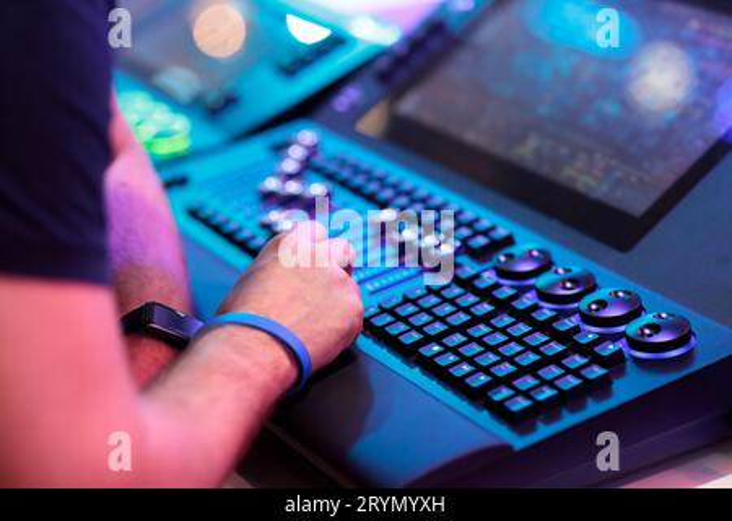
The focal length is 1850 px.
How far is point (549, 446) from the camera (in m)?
1.28
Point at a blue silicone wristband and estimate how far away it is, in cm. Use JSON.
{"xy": [274, 332], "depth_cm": 132.3}
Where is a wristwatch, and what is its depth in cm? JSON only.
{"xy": [161, 324], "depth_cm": 139.3}
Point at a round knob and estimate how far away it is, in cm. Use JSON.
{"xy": [659, 336], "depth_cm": 133.8}
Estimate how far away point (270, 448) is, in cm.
137.9
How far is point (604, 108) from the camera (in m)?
1.59
